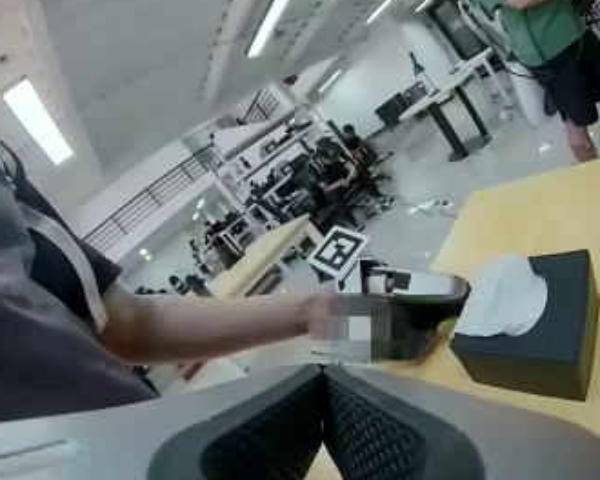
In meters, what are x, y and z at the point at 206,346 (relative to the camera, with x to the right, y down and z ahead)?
(-0.116, 0.130, 0.322)

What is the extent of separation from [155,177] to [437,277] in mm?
4757

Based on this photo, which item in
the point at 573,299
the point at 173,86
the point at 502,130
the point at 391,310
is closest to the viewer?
the point at 573,299

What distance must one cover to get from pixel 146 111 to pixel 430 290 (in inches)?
147.91

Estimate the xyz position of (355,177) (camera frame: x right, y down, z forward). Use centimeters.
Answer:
(64.8, -73.8, 312.6)

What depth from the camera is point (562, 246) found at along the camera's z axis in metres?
0.269

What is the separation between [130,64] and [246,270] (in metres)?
2.297

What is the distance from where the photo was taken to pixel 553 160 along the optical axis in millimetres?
1433

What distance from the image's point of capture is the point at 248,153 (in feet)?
12.943

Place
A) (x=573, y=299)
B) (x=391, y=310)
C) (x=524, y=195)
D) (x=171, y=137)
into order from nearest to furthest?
(x=573, y=299) < (x=391, y=310) < (x=524, y=195) < (x=171, y=137)

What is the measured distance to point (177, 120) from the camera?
3.639m

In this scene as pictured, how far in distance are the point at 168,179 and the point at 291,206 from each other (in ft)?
7.062

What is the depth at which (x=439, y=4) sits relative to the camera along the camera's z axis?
3.736 meters

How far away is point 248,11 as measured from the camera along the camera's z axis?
7.931 ft

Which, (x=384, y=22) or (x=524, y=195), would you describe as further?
(x=384, y=22)

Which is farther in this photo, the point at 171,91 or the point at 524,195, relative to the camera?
the point at 171,91

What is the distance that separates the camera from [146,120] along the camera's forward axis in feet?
10.231

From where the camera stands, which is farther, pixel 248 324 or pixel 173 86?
pixel 173 86

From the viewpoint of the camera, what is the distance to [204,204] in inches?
170.30

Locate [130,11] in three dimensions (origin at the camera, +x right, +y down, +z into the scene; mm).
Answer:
(-1368, -1747, 1588)

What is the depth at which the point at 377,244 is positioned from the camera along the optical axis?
2464 mm

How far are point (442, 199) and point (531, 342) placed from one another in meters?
2.347

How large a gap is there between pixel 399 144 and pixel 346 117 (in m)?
1.037
